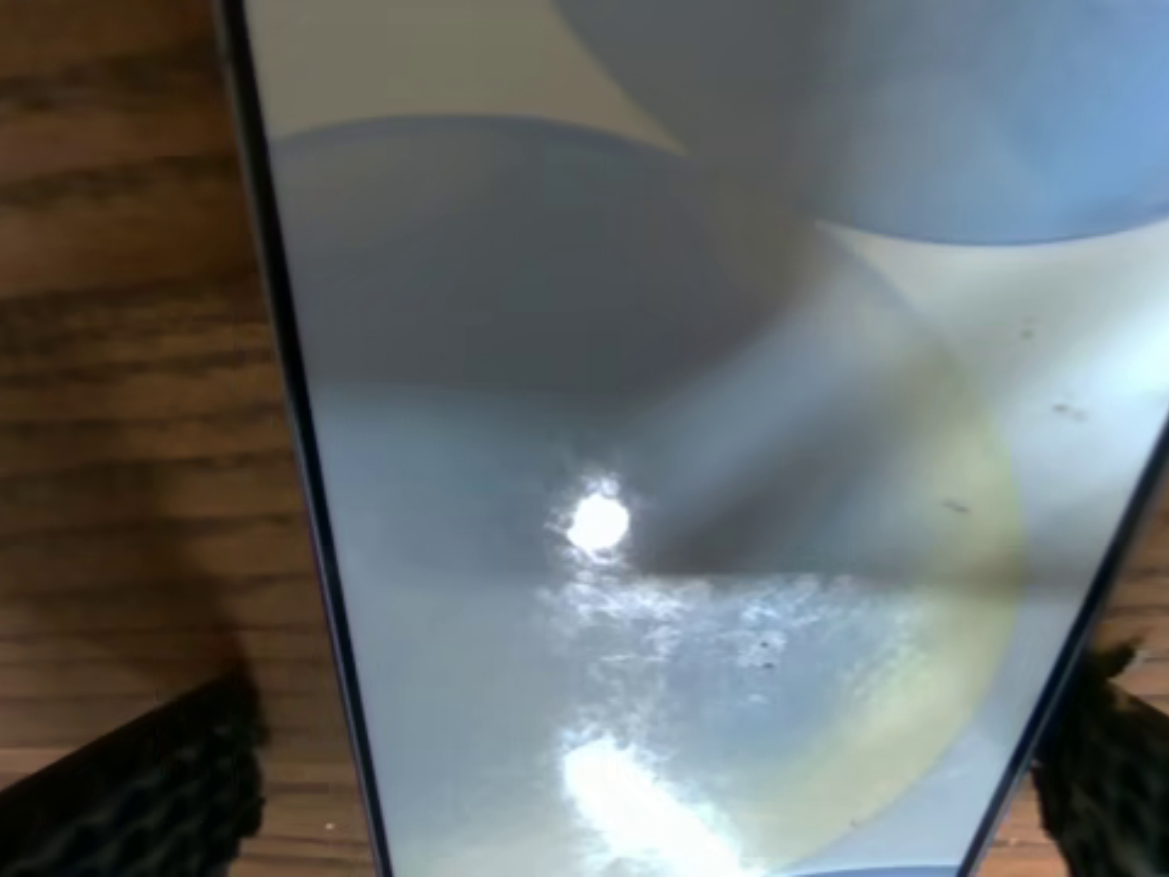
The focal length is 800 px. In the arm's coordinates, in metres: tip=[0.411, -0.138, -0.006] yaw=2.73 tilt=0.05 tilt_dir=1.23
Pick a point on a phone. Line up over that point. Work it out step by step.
Phone: at (758, 278)
Going straight down, the gripper lands at: (615, 719)
Error right in the picture ~ 0.011 m
Error up in the picture ~ 0.057 m
Picture right, in the arm's axes = (cos(yaw), sin(yaw)) = (cos(2.73), sin(2.73)) = (-0.916, 0.400)
Picture up, in the arm's axes = (-sin(yaw), cos(yaw)) = (-0.400, -0.916)
Move = error right * picture right + error up * picture up = 0.011 * (-0.916, 0.400) + 0.057 * (-0.400, -0.916) = (-0.033, -0.048) m
New position = tip + move = (0.411, -0.138) + (-0.033, -0.048) = (0.378, -0.186) m
Length of the move = sqrt((-0.033)**2 + (-0.048)**2) = 0.058 m
Lined up before the move (within 0.02 m)? 0.058 >= 0.02, so no
